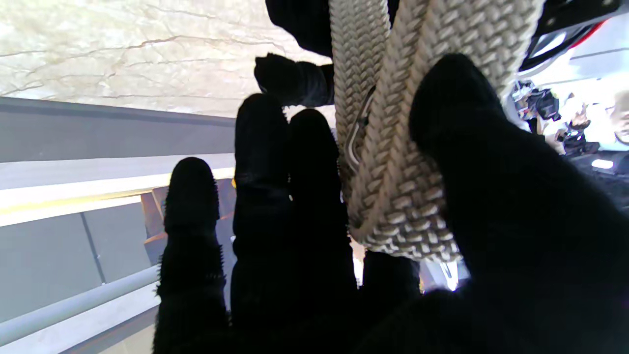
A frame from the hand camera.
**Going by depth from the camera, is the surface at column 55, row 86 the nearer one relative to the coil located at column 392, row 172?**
No.

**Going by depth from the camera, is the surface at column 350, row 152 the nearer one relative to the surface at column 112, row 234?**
Yes.

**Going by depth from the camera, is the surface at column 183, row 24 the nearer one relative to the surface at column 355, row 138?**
No.

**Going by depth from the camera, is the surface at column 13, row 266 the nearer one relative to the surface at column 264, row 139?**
No.

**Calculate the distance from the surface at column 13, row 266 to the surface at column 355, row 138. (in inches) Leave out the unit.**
13.5

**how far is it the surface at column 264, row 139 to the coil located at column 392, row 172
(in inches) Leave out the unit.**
1.8

